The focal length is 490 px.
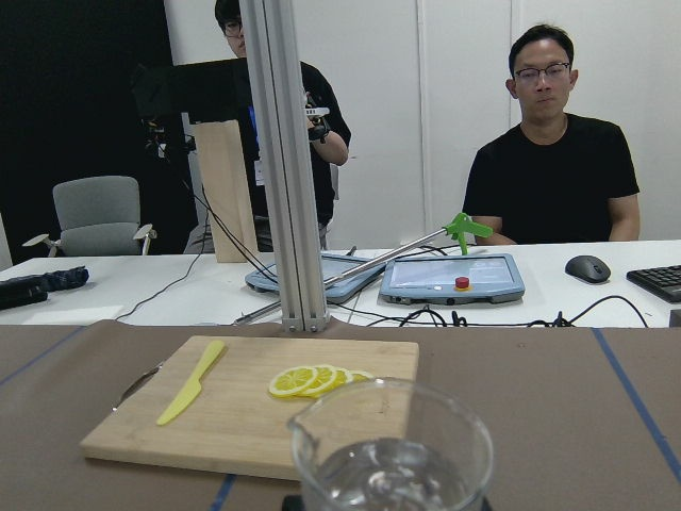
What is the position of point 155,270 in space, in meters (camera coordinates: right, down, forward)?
(-0.540, 0.050, 1.429)

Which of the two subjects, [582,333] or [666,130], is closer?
[582,333]

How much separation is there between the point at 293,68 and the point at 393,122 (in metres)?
1.952

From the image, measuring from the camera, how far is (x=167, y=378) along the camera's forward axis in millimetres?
615

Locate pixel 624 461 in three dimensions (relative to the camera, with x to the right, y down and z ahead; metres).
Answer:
(0.254, 0.187, 0.441)

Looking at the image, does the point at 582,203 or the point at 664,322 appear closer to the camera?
the point at 664,322

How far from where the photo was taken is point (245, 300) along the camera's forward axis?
1.146 metres

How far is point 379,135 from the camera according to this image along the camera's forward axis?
2524mm

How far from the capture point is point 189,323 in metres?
1.058

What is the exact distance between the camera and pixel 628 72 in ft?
7.434

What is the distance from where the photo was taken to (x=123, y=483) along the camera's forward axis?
18.57 inches

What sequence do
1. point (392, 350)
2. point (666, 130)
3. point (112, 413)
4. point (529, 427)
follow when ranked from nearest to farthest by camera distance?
point (529, 427) → point (112, 413) → point (392, 350) → point (666, 130)

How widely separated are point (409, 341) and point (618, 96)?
86.50 inches

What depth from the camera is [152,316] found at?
1109 mm

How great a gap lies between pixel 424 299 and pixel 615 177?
86.4 cm

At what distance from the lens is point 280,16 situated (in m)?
0.595

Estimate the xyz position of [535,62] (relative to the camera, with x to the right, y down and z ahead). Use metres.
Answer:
(0.551, -0.545, 1.398)

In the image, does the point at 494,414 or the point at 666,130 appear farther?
the point at 666,130

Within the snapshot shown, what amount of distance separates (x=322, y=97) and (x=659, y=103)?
166.5 centimetres

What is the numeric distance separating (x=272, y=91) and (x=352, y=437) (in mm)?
558

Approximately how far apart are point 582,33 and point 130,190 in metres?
2.334

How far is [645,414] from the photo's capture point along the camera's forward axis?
49.7 cm

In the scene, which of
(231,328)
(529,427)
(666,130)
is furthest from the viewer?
(666,130)
